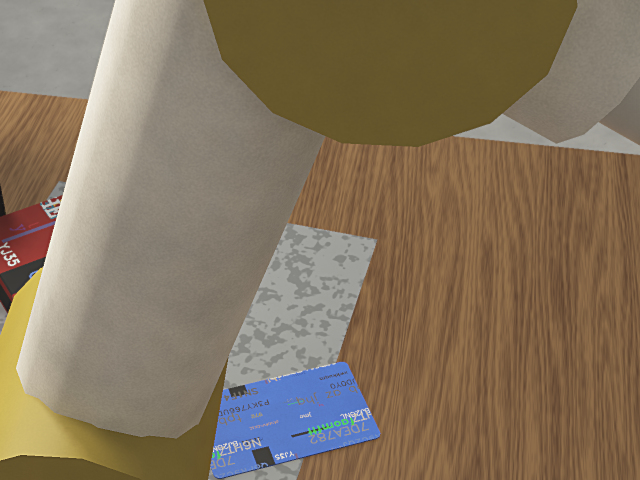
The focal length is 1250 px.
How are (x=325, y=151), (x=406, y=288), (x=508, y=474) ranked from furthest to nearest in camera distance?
(x=325, y=151)
(x=406, y=288)
(x=508, y=474)

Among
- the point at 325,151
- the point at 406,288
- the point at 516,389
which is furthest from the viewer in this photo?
the point at 325,151

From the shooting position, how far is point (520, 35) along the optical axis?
11.47 inches

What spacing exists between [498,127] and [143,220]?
2.108 m

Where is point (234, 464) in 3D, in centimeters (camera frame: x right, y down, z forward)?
(-4.2, 10.9, 60.7)

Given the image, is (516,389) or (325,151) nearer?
(516,389)

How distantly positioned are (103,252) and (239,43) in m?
0.087

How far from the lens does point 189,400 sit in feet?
1.324

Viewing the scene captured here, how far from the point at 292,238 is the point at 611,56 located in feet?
1.433

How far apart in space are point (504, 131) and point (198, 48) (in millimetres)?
2130

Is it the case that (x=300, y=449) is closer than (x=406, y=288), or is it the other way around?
(x=300, y=449)

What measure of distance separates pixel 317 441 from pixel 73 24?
7.112 ft

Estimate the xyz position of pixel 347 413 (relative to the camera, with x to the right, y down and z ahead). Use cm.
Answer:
(1.4, 8.8, 63.3)

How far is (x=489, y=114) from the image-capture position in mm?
307

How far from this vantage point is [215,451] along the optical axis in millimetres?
613

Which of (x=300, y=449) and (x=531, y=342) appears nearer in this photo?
(x=300, y=449)

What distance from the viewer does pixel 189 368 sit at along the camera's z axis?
1.275 ft

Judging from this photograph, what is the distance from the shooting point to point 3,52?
100.89 inches

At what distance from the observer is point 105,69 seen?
1.096ft

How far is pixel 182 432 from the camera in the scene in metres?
0.420

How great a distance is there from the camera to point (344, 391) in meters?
0.644

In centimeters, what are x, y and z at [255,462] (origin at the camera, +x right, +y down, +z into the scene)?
(-3.1, 10.8, 60.8)

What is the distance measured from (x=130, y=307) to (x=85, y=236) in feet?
0.080
